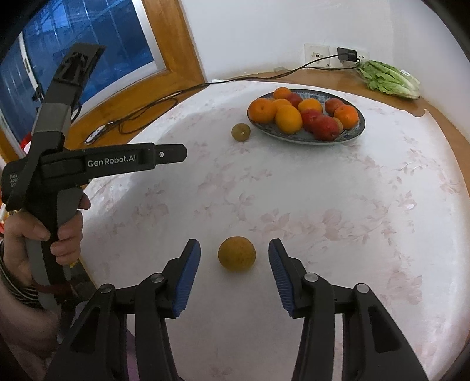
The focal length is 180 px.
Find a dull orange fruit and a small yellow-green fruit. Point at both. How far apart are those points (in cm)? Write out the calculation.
Dull orange fruit: at (236, 253), depth ≈ 12.1 cm
Small yellow-green fruit: at (240, 132), depth ≈ 22.1 cm
Gap in the image plane ≈ 12.2 cm
Depth gap = 22.1 - 12.1 = 10.0 cm
Distance = sqrt(gap in the image plane^2 + depth gap^2) = sqrt(12.2^2 + 10.0^2) = 15.8 cm
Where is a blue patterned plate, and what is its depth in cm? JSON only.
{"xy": [356, 130], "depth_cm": 18.7}
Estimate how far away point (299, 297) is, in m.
0.067
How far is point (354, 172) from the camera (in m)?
0.167
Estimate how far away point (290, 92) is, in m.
0.251
